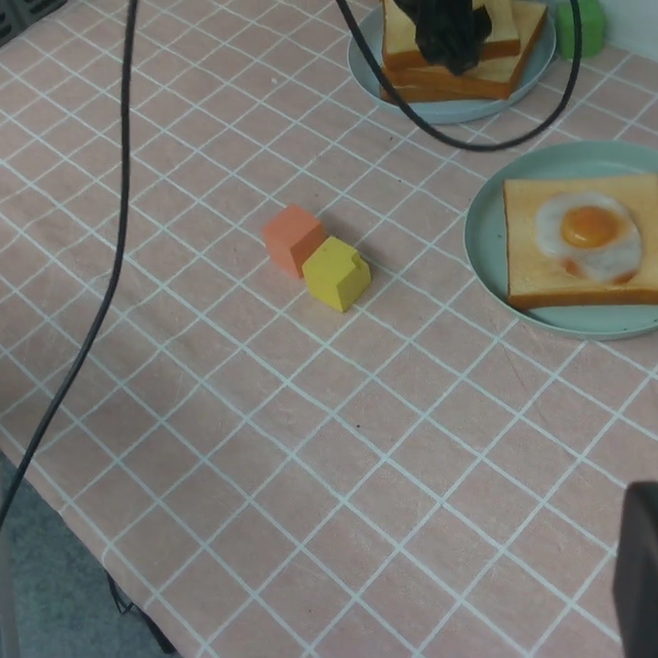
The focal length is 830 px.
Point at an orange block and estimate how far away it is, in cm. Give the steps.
Location: (291, 234)
Edge pixels: (276, 263), (309, 213)
Apparent size = √((309 - 276)² + (263 - 213)²) = 60 px
Real size ≈ 4.8 cm
Depth = focal length · real size / apparent size = 830 · 4.8 / 60 = 66.4 cm
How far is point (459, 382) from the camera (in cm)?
57.5
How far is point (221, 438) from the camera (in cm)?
57.6
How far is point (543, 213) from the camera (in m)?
0.603
